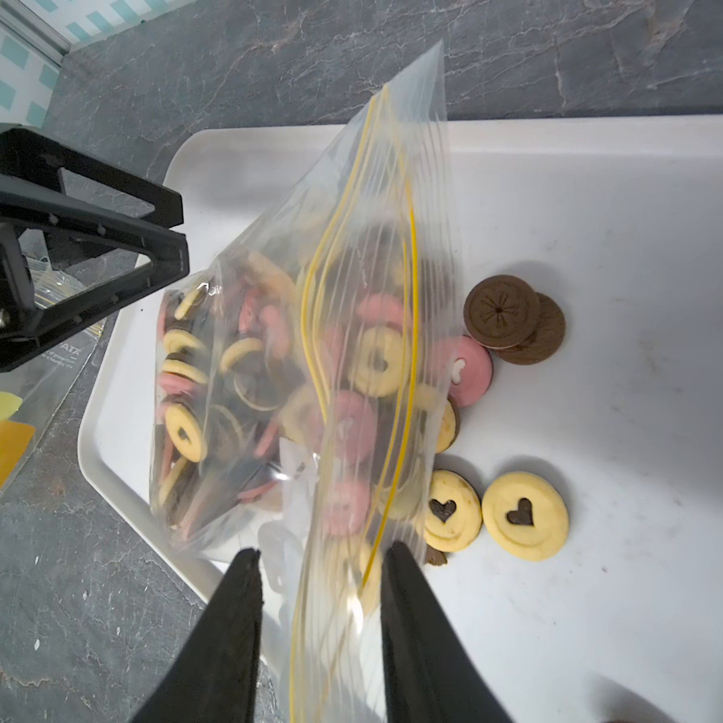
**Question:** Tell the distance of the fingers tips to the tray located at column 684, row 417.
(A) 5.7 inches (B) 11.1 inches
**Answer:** (A)

